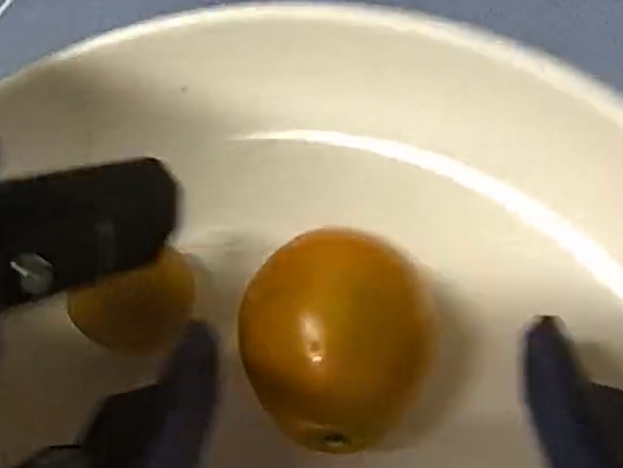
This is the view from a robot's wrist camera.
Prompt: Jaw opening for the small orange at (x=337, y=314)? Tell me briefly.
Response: About 3.8 cm.

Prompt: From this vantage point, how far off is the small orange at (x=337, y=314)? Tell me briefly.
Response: 11.5 cm.

